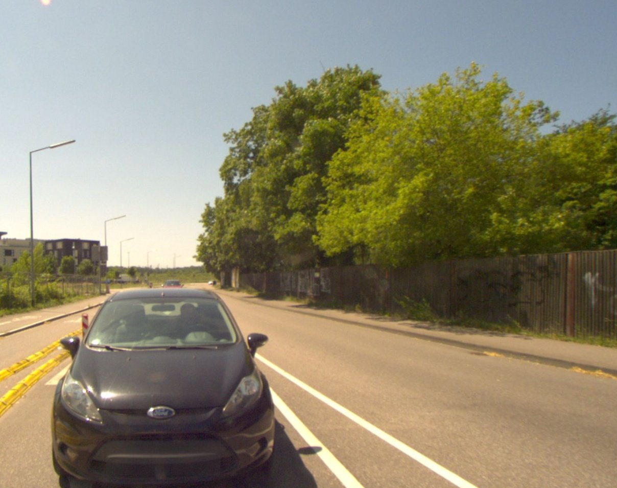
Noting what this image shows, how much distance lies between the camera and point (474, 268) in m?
16.0

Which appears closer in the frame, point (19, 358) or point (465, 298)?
point (19, 358)

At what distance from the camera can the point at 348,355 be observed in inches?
427

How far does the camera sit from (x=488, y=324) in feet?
50.3

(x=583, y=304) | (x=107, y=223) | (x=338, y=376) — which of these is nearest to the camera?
(x=338, y=376)

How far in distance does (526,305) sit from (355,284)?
9426mm

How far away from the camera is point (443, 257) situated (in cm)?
1762

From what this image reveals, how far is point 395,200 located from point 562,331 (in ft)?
18.9

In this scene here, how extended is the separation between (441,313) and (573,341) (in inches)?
189

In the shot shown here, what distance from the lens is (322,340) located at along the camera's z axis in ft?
44.7

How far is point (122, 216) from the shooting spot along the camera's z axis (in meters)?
49.4

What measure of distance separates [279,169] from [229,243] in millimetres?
11321

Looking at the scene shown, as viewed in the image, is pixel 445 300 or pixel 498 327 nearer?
pixel 498 327

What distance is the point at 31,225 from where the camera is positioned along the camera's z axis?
70.3 ft

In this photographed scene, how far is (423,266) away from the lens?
718 inches

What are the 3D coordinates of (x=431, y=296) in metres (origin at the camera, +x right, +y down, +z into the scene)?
(3.85, 1.87, 17.72)

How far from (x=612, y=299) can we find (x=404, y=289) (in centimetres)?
771

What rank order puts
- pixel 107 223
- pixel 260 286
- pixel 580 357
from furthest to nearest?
pixel 107 223, pixel 260 286, pixel 580 357

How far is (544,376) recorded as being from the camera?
9.70 metres

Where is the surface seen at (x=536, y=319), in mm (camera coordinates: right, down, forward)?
(5412, 1987, 13895)

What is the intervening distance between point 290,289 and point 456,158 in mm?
17966

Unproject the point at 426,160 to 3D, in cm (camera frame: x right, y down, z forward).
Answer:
(337, -260, 1677)

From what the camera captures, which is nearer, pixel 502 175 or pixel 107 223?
pixel 502 175
